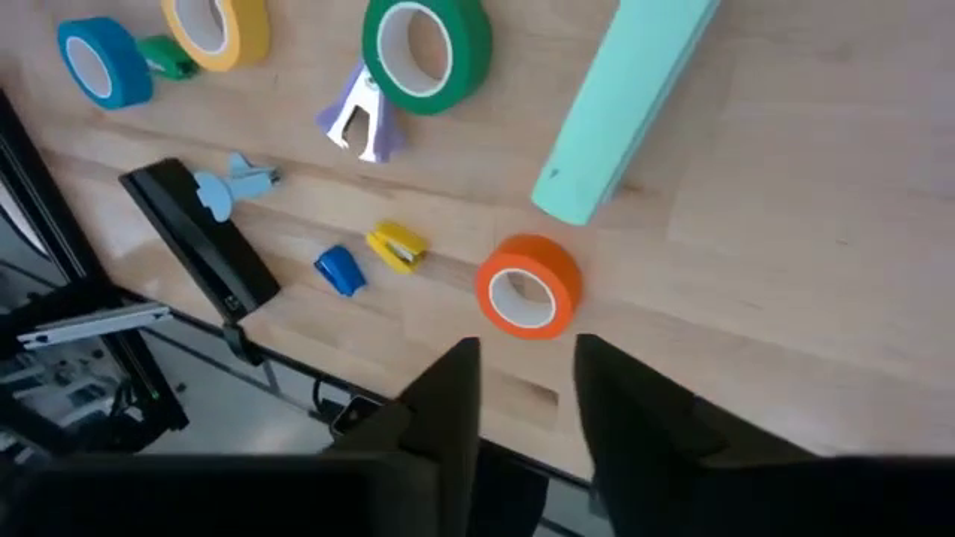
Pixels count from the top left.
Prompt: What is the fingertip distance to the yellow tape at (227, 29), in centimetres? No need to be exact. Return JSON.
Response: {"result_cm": 28}

